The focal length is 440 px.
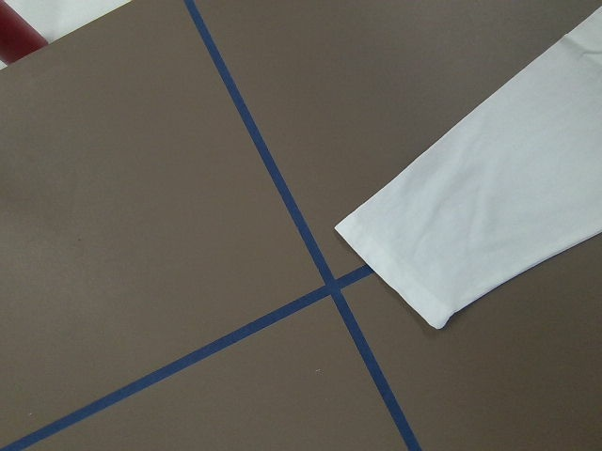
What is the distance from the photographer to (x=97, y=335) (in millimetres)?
424

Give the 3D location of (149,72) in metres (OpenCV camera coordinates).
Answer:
(-0.168, -0.172, 0.483)

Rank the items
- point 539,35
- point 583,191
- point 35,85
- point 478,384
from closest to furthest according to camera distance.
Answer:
1. point 478,384
2. point 583,191
3. point 539,35
4. point 35,85

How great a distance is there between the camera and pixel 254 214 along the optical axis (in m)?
0.43

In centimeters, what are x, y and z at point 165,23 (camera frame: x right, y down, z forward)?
(-15.5, -23.2, 49.5)

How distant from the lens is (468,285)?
0.39 m

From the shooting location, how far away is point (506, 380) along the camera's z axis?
0.37 metres

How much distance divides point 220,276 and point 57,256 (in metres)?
0.17

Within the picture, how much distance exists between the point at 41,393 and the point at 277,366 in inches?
9.09

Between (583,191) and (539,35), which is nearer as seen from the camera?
(583,191)

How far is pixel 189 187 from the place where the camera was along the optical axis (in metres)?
0.45

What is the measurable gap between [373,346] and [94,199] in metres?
0.32

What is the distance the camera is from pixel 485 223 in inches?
15.90

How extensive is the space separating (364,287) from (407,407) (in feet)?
0.36

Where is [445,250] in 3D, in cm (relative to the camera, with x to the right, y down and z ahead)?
(13.2, 2.0, 40.3)

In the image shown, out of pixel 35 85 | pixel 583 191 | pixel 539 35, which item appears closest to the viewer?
pixel 583 191

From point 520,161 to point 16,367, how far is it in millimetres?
526

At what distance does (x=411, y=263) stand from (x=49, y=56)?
0.47 metres

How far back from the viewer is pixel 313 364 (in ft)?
1.29

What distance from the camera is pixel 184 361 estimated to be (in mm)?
409

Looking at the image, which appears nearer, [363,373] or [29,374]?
[363,373]

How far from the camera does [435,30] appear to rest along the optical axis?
45.4 cm
